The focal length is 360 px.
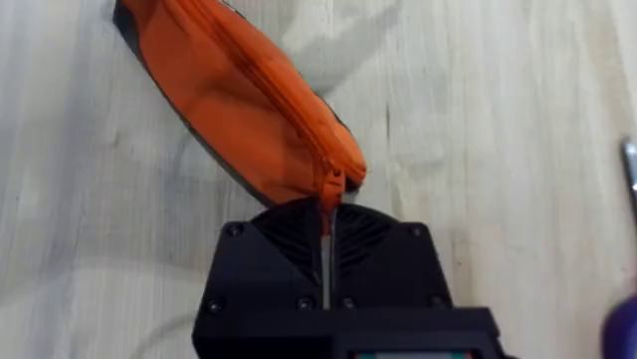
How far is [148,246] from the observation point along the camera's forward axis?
26.3cm

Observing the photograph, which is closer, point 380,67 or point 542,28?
point 380,67

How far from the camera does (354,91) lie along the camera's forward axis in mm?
305

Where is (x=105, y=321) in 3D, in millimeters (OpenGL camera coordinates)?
(-150, -102, -251)

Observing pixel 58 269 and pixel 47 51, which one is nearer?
pixel 58 269

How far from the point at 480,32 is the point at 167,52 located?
0.265m

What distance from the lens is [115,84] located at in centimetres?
28.5

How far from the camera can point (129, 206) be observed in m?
0.267

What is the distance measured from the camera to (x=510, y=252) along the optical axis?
0.293m

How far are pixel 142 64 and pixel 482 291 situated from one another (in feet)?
1.053

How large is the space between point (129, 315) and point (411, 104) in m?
0.268

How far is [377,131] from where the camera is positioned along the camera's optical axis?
30.0 centimetres

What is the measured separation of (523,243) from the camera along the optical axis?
29.5 centimetres

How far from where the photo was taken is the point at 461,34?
32.7 centimetres

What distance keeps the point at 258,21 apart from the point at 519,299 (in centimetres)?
31.0

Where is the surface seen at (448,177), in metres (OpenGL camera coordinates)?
(0.103, -0.002, -0.299)

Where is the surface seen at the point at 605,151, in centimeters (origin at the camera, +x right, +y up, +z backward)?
(24.9, 2.0, -32.0)

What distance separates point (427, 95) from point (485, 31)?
0.286 ft

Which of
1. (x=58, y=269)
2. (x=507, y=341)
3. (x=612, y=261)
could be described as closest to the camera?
(x=58, y=269)

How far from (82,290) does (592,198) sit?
406mm

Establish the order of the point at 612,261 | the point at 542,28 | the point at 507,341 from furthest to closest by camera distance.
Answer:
the point at 542,28
the point at 612,261
the point at 507,341

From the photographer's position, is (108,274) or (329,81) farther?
(329,81)

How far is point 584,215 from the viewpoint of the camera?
30.6cm
